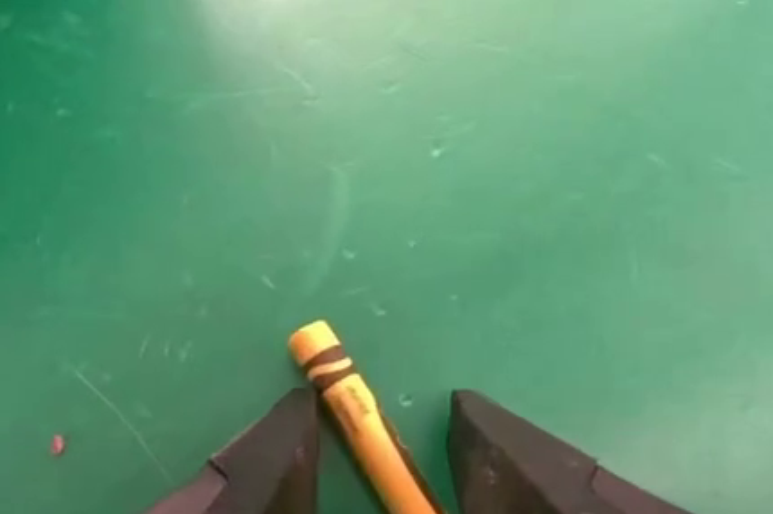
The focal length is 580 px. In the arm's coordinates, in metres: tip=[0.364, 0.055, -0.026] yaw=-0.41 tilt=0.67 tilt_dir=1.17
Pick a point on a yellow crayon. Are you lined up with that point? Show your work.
Yellow crayon: pixel (355, 426)
Spot straight below the gripper: (386, 415)
Offset right in the picture ≈ -0.006 m
Offset up in the picture ≈ -0.004 m
Picture right, in the arm's axes = (cos(yaw), sin(yaw)) = (cos(-0.41), sin(-0.41)) = (0.917, -0.399)
Picture up, in the arm's axes = (-sin(yaw), cos(yaw)) = (0.399, 0.917)
Move = offset right × picture right + offset up × picture up = -0.006 × (0.917, -0.399) + (-0.004) × (0.399, 0.917) = (-0.007, -0.001) m
New position = tip + move = (0.364, 0.055) + (-0.007, -0.001) = (0.357, 0.054) m
Length of the move = √((-0.007)² + (-0.001)²) = 0.007 m
Lined up (within 0.02 m)? 0.007 < 0.02, so yes
